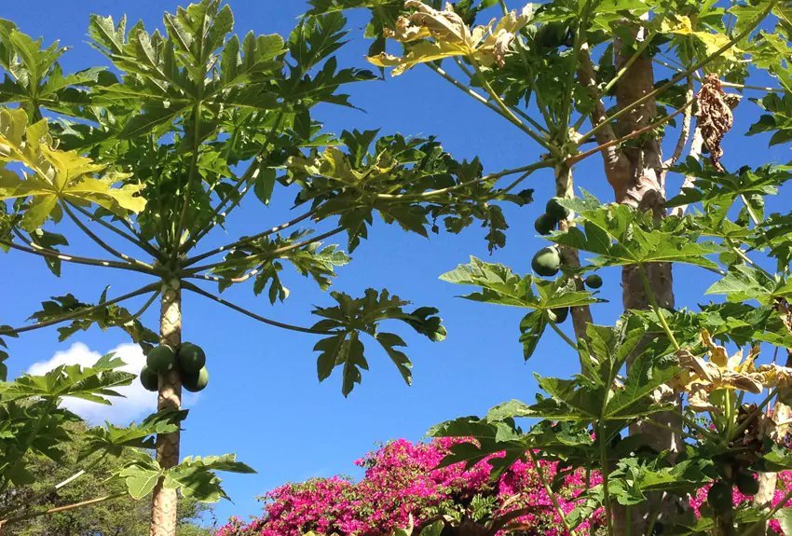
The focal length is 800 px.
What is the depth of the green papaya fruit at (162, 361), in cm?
402.0
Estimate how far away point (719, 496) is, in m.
2.859
